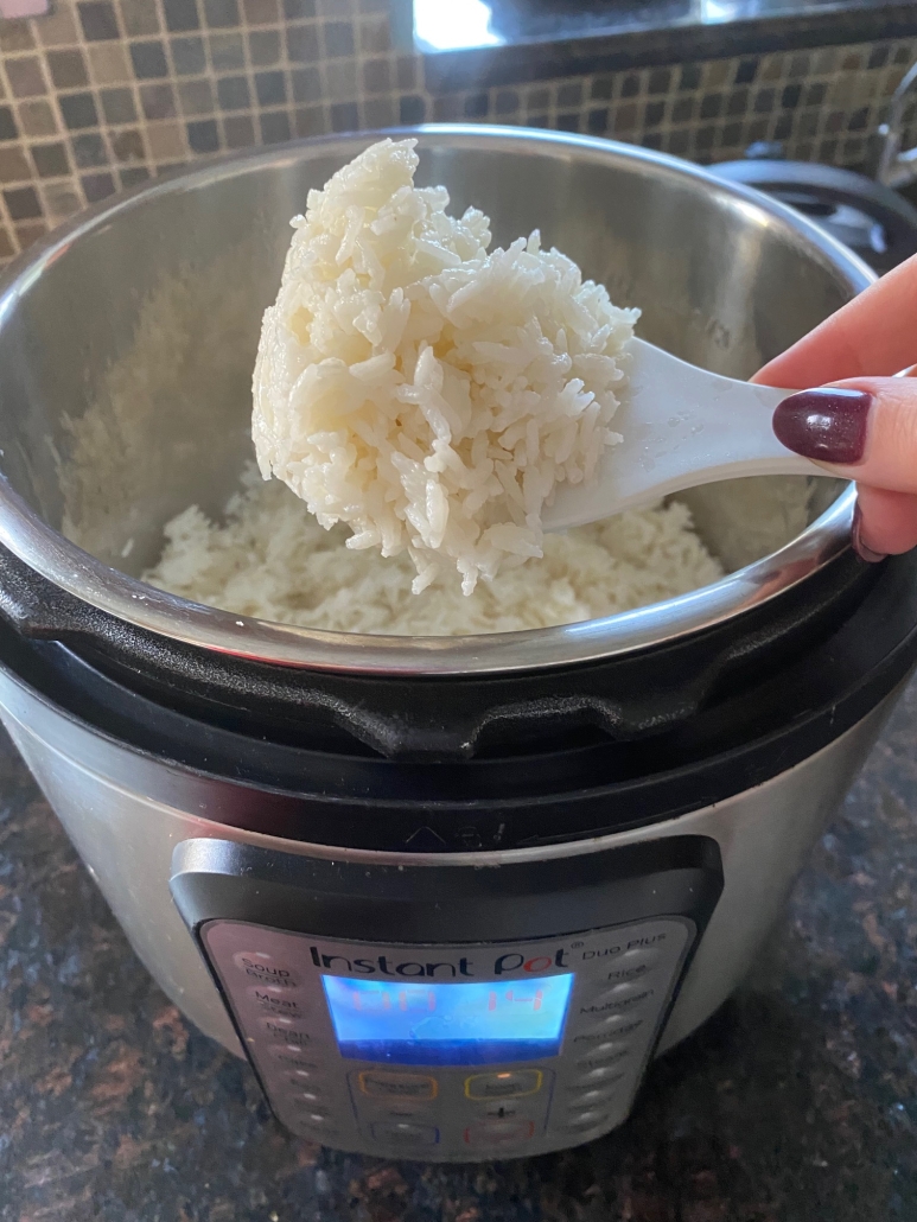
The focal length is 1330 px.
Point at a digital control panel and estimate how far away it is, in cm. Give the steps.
Pixel: (449, 1033)
Endpoints: (243, 1033), (658, 1030)
Size in pixels = sqrt((658 - 243)^2 + (1033 - 1030)^2) = 415 px
Real size ≈ 11.3 cm
Depth = focal length * real size / size in pixels = 1330 * 11.3 / 415 = 36.2 cm
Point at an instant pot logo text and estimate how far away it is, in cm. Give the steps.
Pixel: (441, 966)
Endpoints: (317, 966), (568, 966)
Size in pixels = 568 - 317 = 251 px
Real size ≈ 6.3 cm
Depth = focal length * real size / size in pixels = 1330 * 6.3 / 251 = 33.4 cm
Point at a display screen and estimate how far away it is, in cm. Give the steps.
Pixel: (449, 1019)
Endpoints: (331, 1019), (564, 1017)
Size in pixels = sqrt((564 - 331)^2 + (1019 - 1017)^2) = 233 px
Real size ≈ 6.2 cm
Depth = focal length * real size / size in pixels = 1330 * 6.2 / 233 = 35.4 cm
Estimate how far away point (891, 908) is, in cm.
47.0
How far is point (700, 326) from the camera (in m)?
0.508
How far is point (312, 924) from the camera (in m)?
0.319
